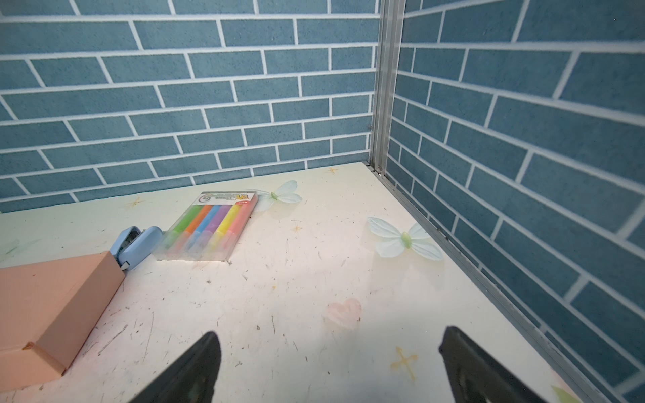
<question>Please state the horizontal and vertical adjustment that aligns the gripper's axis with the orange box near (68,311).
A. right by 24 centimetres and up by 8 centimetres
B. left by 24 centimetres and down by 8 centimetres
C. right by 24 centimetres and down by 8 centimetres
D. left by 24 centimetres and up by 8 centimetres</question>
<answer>B. left by 24 centimetres and down by 8 centimetres</answer>
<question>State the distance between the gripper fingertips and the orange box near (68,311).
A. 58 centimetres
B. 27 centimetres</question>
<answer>B. 27 centimetres</answer>
